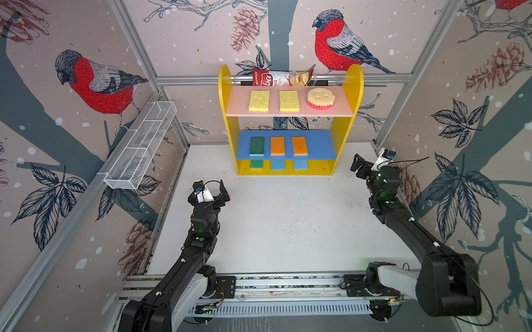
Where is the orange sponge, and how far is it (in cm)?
(300, 147), 99.8 cm
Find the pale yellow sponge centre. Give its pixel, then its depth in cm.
(277, 143), 101.5 cm
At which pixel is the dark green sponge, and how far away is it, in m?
(256, 143), 1.005 m
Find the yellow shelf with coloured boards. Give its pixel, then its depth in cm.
(274, 139), 102.5 cm
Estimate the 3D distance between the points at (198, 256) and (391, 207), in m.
0.584
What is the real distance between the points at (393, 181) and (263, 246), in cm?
55.1
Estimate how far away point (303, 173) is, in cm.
108.5
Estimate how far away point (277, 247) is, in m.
0.842
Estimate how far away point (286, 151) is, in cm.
99.2
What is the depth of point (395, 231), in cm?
57.1
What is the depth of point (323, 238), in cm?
86.4
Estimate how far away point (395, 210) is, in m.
0.596
